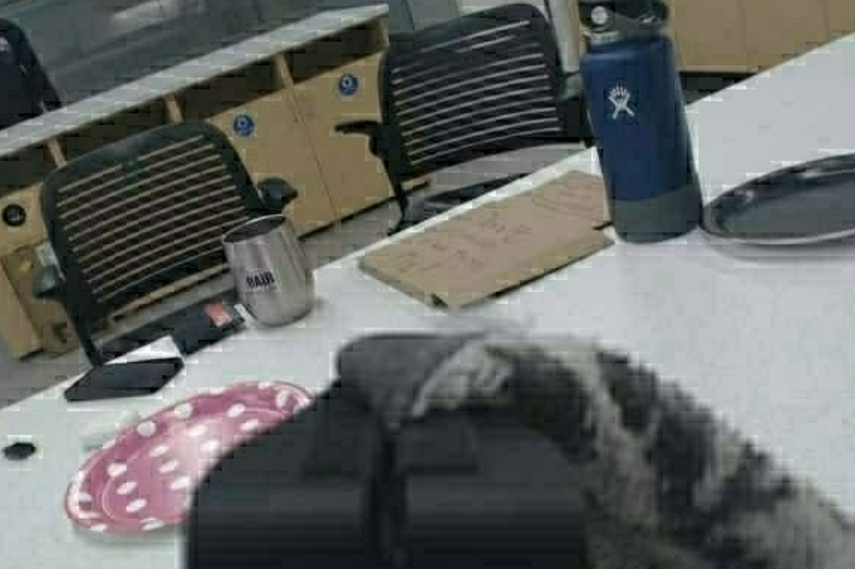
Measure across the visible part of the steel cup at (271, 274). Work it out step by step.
Actual size ≈ 11.5 cm
Edges: (253, 220), (288, 323)
Apparent size = √((288 - 253)² + (323 - 220)²) = 109 px
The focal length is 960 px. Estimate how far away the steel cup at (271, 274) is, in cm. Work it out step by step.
Distance from the camera = focal length · actual size / apparent size = 960 · 11.5 / 109 = 101.3 cm
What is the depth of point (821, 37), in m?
3.55
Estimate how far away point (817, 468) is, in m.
0.54
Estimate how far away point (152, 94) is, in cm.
342.6
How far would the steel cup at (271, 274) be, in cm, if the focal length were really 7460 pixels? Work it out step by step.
Distance from the camera = focal length · actual size / apparent size = 7460 · 11.5 / 109 = 787.1 cm
